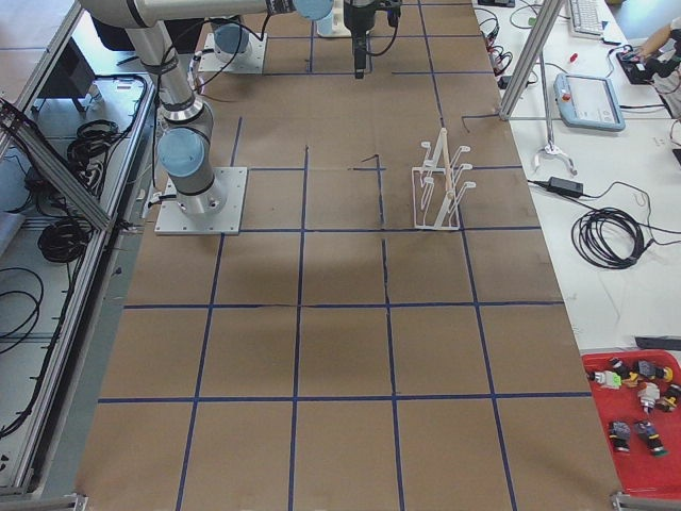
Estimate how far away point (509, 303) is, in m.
1.056
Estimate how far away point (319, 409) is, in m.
0.935
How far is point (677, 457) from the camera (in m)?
0.932
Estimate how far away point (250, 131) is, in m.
1.389
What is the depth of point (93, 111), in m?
2.397
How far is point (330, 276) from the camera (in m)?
1.106
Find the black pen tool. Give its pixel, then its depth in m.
(669, 343), 1.047 m
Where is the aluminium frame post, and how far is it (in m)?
(544, 23), 1.107 m
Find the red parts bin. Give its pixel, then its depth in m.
(629, 389), 1.009 m
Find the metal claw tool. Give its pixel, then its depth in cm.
(550, 149), 140.9 cm
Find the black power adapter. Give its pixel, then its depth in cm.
(559, 184), 133.6 cm
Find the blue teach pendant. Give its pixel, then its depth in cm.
(584, 101), 151.5 cm
